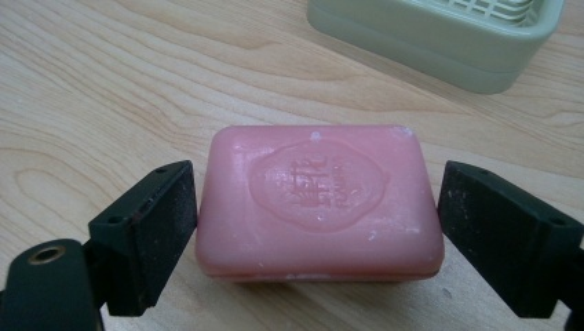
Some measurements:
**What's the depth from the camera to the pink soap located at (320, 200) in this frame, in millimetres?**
82 mm

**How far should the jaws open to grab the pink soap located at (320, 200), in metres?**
0.07 m

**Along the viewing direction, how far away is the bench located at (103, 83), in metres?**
0.16 m

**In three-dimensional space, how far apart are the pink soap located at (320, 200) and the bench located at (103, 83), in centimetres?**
14 cm

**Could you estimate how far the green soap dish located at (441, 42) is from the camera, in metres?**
0.14 m

